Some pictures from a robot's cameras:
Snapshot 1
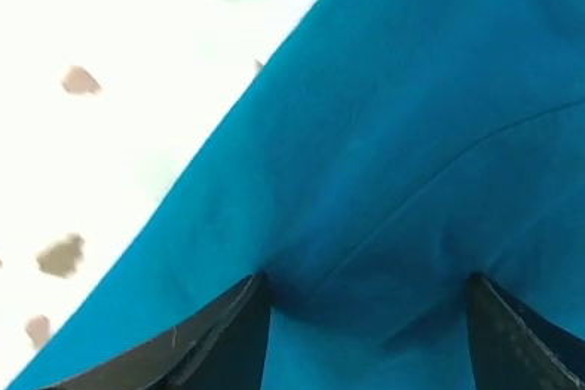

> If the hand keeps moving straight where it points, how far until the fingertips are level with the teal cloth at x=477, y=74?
The teal cloth at x=477, y=74 is 24 mm ahead.
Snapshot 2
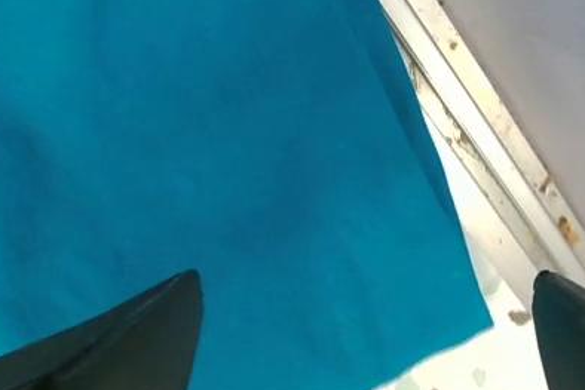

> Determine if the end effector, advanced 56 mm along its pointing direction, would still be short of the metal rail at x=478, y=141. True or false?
true
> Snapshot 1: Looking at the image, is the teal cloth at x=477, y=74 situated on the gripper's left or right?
Right for the teal cloth at x=477, y=74.
